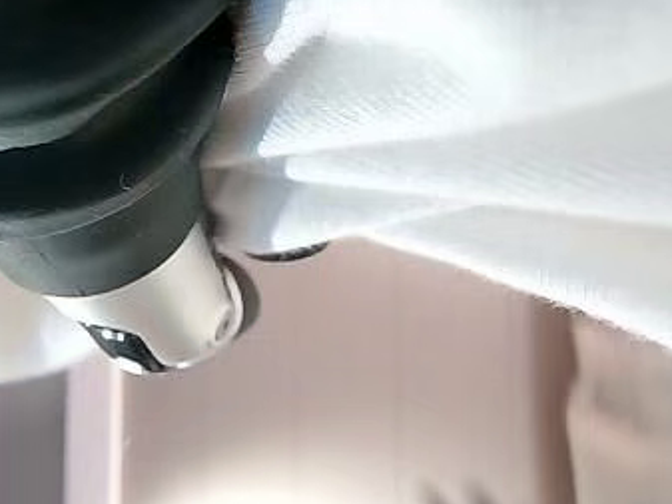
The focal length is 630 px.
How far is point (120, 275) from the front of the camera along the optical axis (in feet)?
0.276

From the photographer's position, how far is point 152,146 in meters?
0.059

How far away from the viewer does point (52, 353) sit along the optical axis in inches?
4.80

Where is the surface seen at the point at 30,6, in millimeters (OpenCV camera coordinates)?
(-22, -17, 43)

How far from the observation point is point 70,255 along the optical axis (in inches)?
2.92

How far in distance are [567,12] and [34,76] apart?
0.149ft

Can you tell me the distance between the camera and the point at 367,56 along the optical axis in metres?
0.062

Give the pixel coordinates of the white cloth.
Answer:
(633,58)

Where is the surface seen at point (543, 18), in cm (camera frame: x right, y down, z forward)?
(1.8, -2.1, 5.9)

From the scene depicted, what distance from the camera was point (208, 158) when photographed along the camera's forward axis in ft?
0.258

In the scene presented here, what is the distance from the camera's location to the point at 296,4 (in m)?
0.059

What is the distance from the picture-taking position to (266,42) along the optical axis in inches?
2.44
